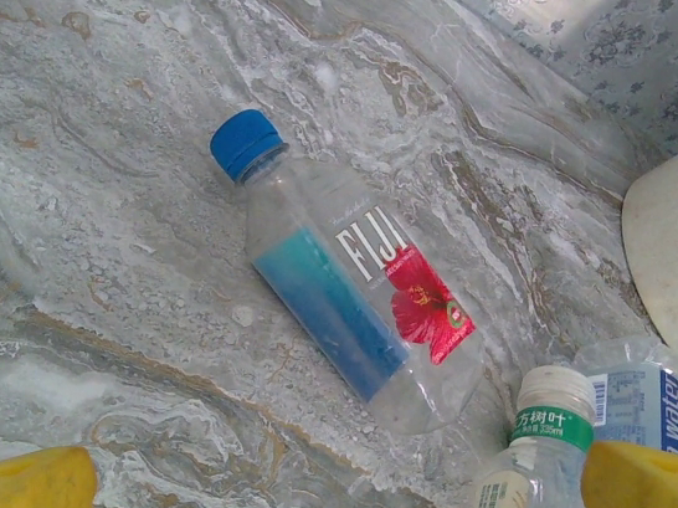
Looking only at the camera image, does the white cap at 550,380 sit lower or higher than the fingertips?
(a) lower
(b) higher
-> (b)
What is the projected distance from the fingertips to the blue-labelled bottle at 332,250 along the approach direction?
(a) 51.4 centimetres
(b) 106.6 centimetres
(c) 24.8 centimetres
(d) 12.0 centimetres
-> (d)
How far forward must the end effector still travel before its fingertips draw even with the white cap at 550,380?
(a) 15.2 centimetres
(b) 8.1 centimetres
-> (a)
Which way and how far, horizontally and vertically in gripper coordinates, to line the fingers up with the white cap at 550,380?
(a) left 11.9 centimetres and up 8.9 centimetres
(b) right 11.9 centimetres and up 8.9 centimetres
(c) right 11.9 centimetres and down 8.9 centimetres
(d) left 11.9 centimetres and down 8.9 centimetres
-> (c)
